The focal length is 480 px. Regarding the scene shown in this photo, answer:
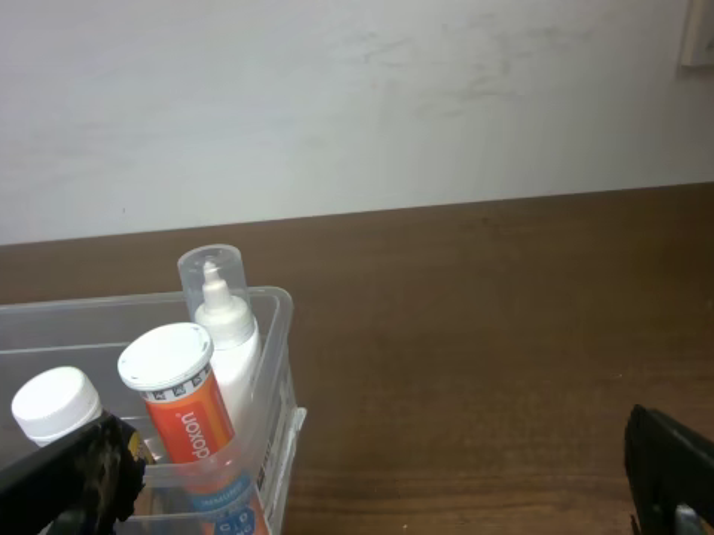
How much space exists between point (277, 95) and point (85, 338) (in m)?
0.353

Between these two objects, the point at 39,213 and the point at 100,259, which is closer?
the point at 100,259

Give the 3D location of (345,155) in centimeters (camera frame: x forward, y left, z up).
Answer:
(58.6, 1.3, 13.7)

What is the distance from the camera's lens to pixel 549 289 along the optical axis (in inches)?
16.97

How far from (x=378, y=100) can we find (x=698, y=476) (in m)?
0.532

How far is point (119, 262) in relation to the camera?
0.579m

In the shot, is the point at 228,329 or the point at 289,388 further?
the point at 289,388

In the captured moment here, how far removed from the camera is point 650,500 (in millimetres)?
80

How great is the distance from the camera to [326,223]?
23.86 inches

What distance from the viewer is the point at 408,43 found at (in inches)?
20.45

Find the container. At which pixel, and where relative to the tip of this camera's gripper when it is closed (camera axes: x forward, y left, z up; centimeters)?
(274, 318), offset (17.4, 4.5, 0.6)

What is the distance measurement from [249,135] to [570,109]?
374 millimetres

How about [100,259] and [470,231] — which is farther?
[100,259]

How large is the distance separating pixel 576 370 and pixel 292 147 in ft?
1.316

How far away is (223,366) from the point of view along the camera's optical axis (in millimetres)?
237

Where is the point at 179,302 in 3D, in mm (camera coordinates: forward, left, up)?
(292, 108, -21)

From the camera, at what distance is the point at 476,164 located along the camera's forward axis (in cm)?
58.4

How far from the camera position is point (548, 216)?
0.554 metres
